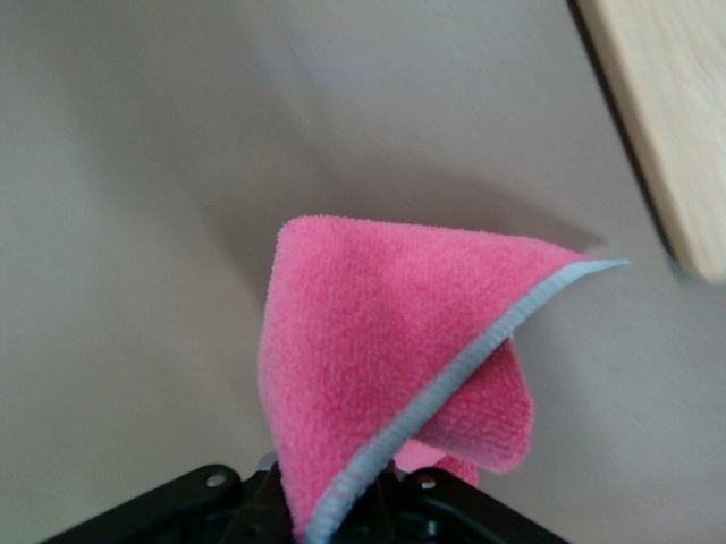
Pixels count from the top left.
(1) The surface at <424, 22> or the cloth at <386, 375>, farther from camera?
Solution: surface at <424, 22>
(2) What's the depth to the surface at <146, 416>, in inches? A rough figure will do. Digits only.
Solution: 9
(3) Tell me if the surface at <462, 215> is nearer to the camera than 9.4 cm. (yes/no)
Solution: no
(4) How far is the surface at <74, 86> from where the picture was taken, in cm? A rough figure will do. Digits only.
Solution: 18
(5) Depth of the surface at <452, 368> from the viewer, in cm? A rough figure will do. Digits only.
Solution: 13
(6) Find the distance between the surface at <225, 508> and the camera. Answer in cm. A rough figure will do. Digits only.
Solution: 11
